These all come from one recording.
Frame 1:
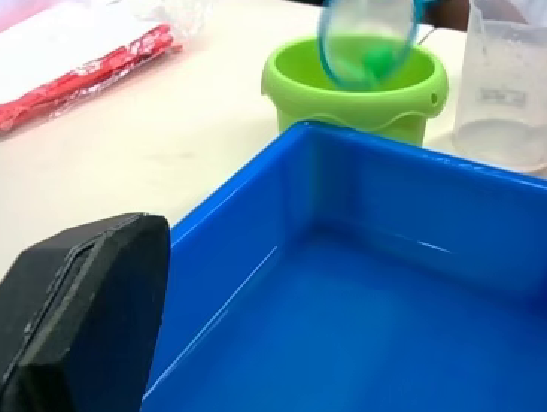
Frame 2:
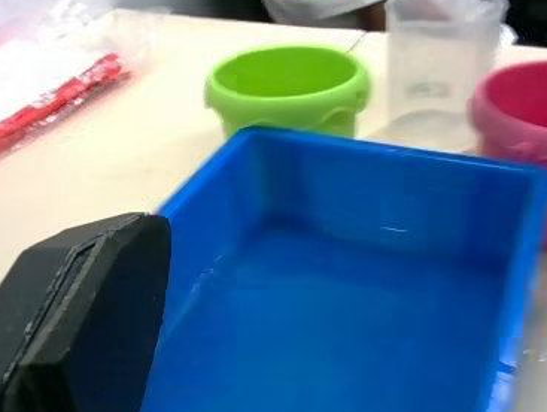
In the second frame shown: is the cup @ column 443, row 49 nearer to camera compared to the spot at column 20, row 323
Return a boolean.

False

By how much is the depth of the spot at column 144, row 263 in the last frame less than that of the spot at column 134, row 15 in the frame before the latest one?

0.617 metres.

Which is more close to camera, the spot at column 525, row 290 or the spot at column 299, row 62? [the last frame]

The spot at column 525, row 290.

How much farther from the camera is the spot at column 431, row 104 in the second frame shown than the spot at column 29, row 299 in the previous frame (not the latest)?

0.414 metres.

